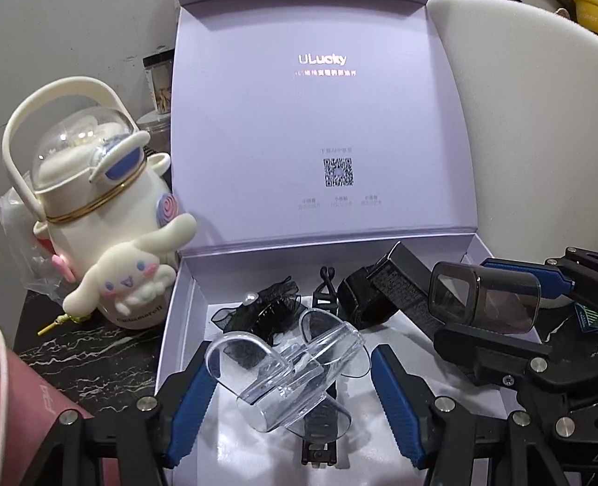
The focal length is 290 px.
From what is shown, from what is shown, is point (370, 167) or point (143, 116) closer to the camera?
point (370, 167)

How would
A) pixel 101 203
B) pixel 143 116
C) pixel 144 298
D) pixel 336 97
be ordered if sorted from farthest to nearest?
pixel 143 116 > pixel 336 97 > pixel 144 298 > pixel 101 203

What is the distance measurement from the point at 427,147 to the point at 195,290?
197 millimetres

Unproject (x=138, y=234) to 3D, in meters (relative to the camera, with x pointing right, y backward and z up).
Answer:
(-0.092, -0.146, 0.007)

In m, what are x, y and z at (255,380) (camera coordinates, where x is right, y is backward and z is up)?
(-0.017, -0.102, -0.054)

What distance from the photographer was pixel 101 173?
11.5 centimetres

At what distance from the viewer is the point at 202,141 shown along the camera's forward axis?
6.98 inches

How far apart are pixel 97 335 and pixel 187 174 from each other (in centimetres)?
16.4

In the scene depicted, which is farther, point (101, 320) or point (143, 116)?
point (143, 116)

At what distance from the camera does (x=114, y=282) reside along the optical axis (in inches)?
5.38

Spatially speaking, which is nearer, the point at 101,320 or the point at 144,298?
the point at 144,298

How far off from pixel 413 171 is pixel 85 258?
0.220 m

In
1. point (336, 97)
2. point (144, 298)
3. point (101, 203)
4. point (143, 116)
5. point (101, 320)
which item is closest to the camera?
point (101, 203)

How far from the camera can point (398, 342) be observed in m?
0.188

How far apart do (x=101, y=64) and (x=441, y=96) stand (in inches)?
15.44

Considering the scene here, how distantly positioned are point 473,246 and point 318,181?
0.131 meters

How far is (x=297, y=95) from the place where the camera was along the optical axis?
17.9cm

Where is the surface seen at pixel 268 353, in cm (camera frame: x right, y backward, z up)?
(-1.2, -10.5, -4.3)

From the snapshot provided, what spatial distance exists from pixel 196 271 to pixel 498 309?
0.598 ft

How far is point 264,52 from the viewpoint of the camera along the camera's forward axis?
0.176 metres

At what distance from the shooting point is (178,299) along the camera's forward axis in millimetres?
164

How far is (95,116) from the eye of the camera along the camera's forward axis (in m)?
0.130

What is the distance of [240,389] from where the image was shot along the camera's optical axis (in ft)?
0.337
